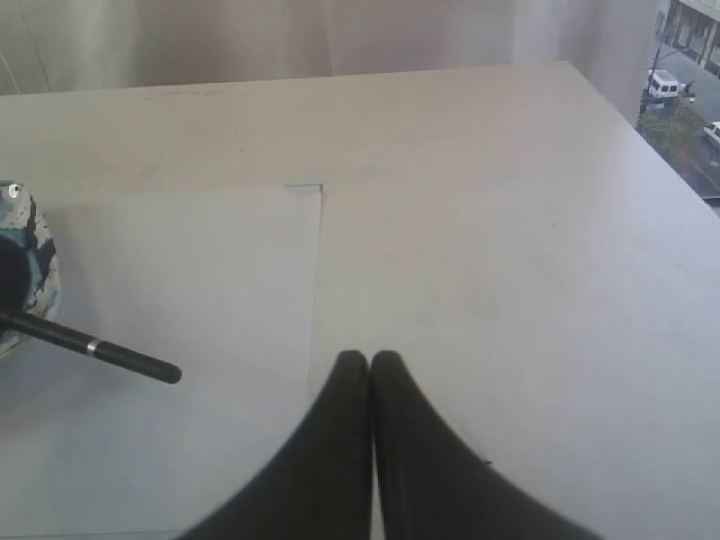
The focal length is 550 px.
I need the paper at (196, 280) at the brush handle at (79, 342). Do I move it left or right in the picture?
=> left
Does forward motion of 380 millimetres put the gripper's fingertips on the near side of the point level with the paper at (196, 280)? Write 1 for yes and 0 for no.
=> 0
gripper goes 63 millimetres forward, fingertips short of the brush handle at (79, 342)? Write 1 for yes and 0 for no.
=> 1
